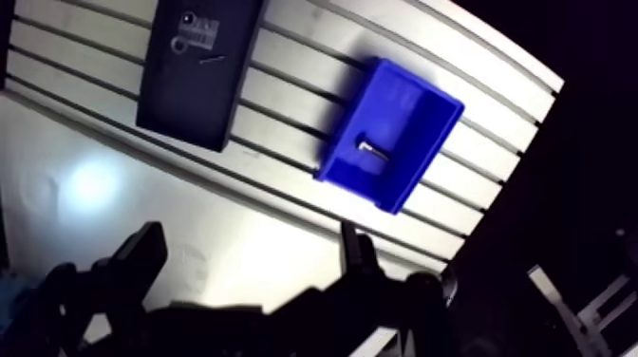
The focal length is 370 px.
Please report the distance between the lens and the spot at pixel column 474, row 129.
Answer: about 0.440 metres
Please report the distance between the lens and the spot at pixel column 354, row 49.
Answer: about 0.403 metres
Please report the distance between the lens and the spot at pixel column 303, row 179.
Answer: about 0.483 metres
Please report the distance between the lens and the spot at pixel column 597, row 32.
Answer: about 1.078 metres
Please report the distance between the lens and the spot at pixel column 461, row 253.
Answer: about 1.645 metres
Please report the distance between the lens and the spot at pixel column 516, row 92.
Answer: about 0.409 metres
